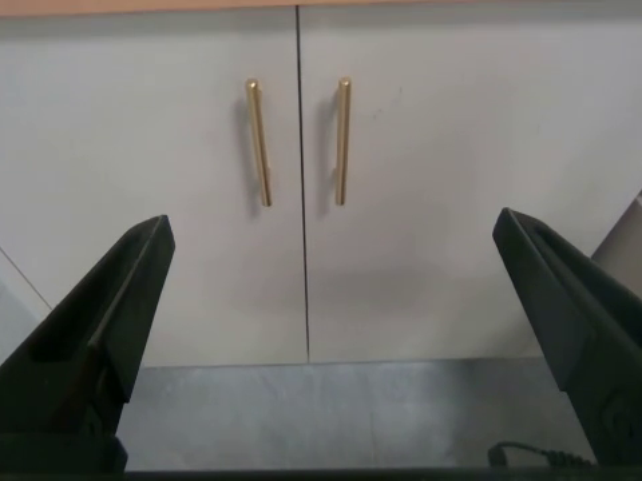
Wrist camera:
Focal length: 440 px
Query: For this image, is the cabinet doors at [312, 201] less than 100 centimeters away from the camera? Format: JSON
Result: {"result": true}
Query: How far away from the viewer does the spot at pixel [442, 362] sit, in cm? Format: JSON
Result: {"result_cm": 91.9}
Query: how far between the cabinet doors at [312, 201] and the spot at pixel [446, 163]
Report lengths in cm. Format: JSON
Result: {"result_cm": 14.9}
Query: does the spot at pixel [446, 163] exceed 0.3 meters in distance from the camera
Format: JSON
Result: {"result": true}
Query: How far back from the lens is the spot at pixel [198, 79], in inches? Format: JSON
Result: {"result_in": 14.6}
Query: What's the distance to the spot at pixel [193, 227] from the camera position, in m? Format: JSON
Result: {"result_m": 0.510}
